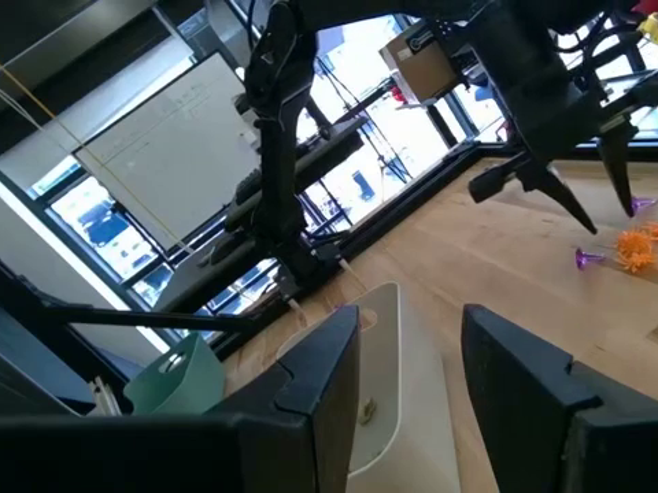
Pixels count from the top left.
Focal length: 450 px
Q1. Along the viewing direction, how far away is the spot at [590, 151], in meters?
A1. 0.507

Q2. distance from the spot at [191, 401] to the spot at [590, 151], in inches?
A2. 22.2

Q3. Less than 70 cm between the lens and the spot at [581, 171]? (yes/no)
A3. Yes

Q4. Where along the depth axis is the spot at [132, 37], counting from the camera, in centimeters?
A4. 352.3

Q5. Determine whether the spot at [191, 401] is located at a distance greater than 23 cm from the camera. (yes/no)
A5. Yes

